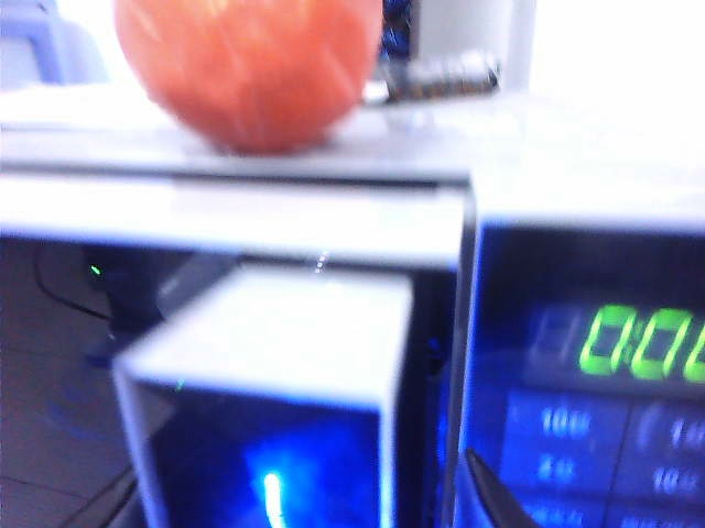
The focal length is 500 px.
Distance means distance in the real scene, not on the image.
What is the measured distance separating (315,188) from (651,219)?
7.8 centimetres

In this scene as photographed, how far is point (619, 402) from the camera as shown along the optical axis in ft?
0.400

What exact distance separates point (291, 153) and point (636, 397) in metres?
0.114

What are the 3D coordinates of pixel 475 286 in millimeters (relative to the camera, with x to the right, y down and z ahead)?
(26, 6, 113)

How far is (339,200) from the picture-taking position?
122 millimetres

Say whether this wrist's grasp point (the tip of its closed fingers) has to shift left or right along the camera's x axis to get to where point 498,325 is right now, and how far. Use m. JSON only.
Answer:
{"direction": "right", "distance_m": 0.041}

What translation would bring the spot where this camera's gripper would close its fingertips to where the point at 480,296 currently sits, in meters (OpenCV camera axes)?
(0.037, -0.029, 0.018)

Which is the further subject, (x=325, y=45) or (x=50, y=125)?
(x=50, y=125)

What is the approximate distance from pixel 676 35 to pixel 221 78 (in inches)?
19.13

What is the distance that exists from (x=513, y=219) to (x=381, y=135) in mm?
98

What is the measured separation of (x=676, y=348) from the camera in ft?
0.375

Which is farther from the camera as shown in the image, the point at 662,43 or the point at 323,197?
the point at 662,43

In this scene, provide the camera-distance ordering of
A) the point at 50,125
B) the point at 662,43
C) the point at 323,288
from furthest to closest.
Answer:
the point at 662,43 → the point at 50,125 → the point at 323,288

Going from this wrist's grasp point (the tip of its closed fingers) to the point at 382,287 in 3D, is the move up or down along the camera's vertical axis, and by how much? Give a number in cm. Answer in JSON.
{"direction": "up", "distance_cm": 3.2}

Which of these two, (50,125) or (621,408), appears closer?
(621,408)

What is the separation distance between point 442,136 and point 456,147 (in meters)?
0.024

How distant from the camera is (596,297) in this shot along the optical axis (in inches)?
4.41

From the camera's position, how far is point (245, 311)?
8.9 cm

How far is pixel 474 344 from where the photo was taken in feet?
0.387

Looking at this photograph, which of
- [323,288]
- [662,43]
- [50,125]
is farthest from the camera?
[662,43]

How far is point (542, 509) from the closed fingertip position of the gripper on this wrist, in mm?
77

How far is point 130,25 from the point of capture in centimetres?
12.9

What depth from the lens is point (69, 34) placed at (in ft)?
2.359

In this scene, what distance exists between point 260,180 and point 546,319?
0.084m

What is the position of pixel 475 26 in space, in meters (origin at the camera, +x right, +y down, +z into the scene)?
(0.149, -0.301, 0.643)

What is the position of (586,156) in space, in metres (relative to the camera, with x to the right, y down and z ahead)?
(0.072, -0.033, 0.159)

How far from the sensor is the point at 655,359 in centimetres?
11.6
